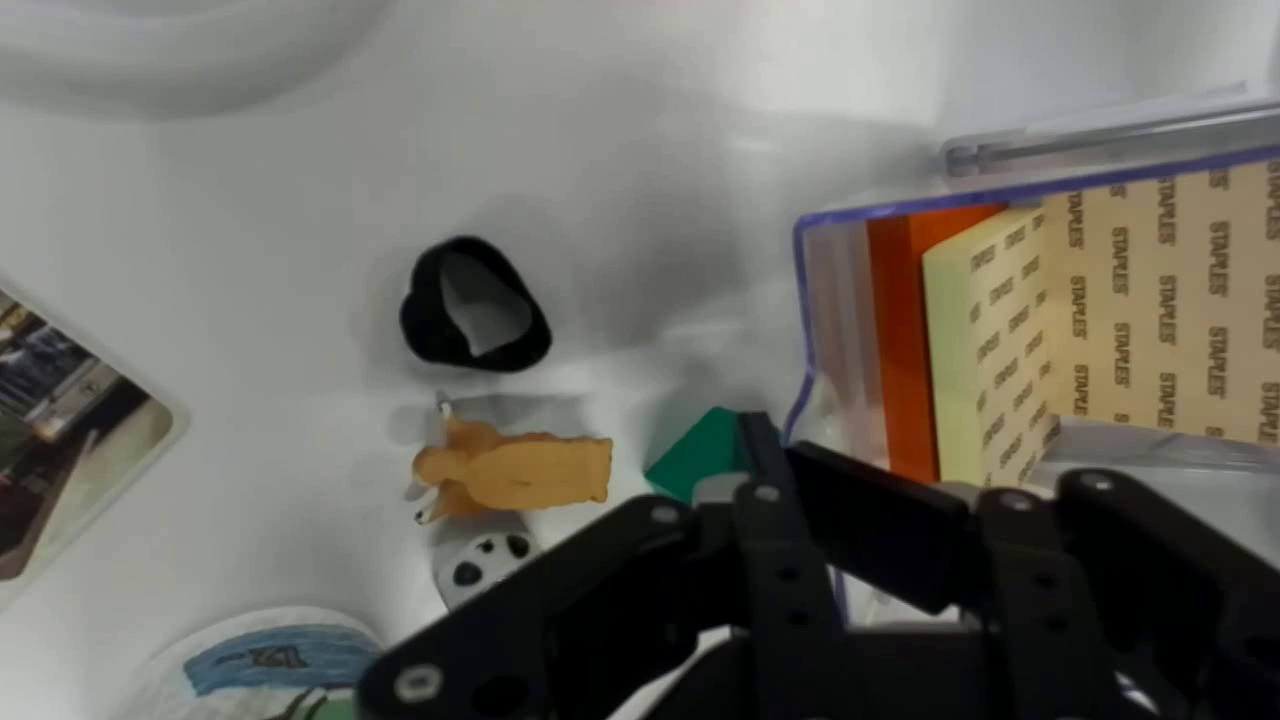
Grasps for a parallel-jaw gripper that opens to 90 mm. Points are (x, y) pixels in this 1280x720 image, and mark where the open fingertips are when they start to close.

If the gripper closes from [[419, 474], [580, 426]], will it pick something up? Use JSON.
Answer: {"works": false, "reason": "too_narrow"}

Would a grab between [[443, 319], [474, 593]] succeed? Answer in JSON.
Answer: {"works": false, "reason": "blocked"}

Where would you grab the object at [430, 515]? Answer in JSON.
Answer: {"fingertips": [[365, 460], [618, 459]]}

